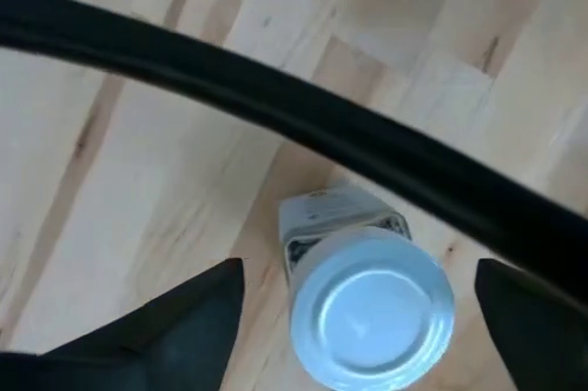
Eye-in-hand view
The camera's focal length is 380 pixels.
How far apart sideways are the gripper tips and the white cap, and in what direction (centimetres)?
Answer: right by 0.2 centimetres
